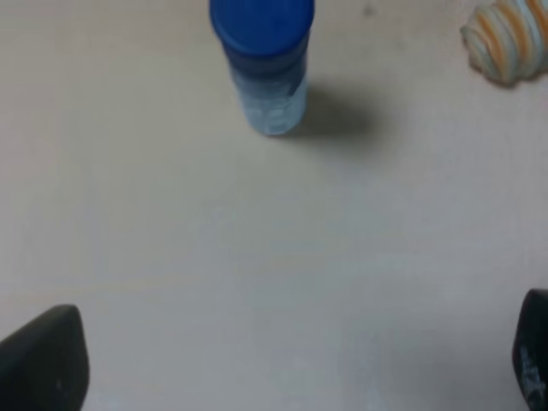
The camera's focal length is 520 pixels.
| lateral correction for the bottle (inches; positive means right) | -0.4 |
